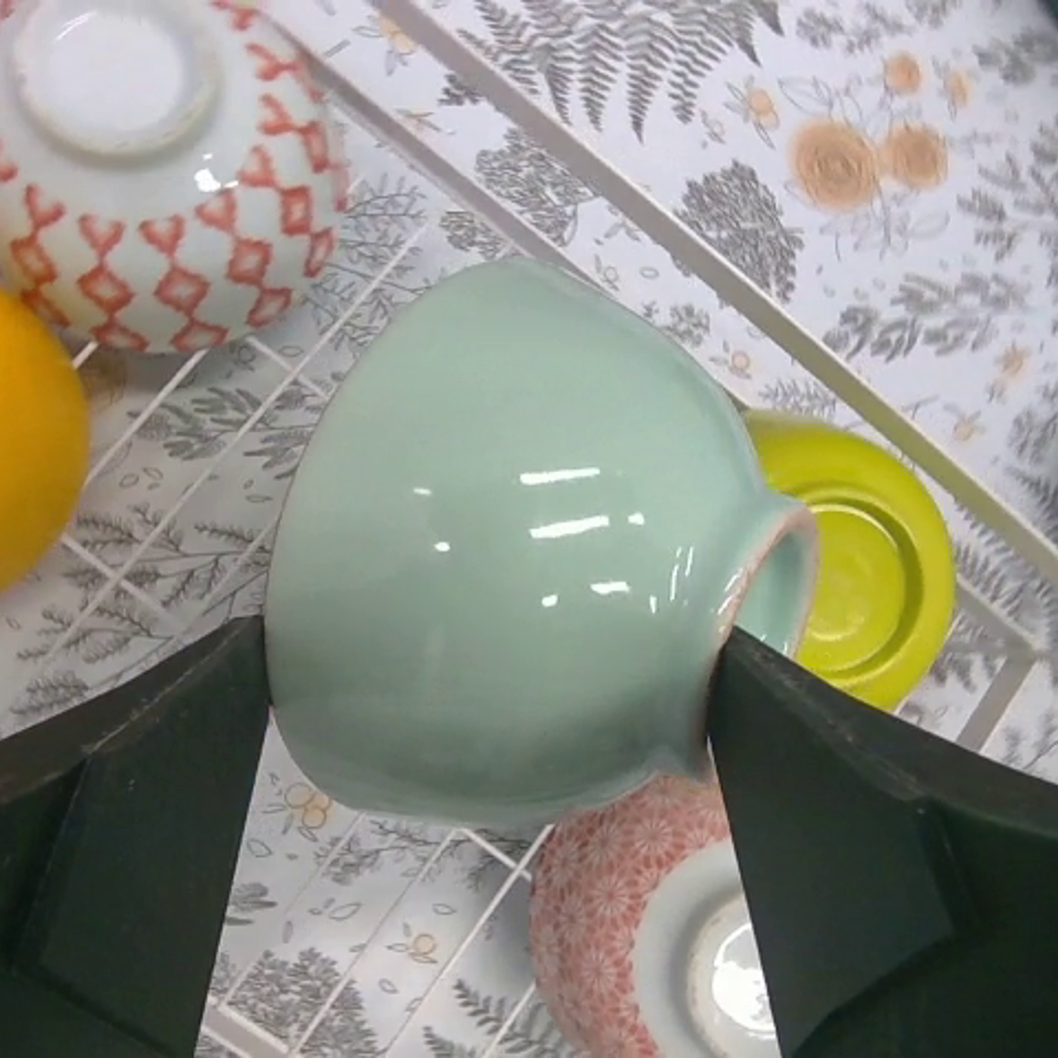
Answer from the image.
Distance of the rack from the lens, in centimeters? -> 25.2 cm.
Tell me the width of the pale mint bowl at pixel <512, 552> in the real world. In centimeters, please. -> 7.6 cm.
Distance of the pink-red bowl at pixel <653, 937> relative to the pale mint bowl at pixel <512, 552>, in centimeters? -> 15.6 cm.
Please give distance of the red-and-white patterned bowl at pixel <137, 144> from the yellow-green bowl at pixel <867, 560>. In centimeters, please. -> 22.7 cm.
Depth check: which is nearer the camera, the pale mint bowl at pixel <512, 552> or the yellow-green bowl at pixel <867, 560>? -> The pale mint bowl.
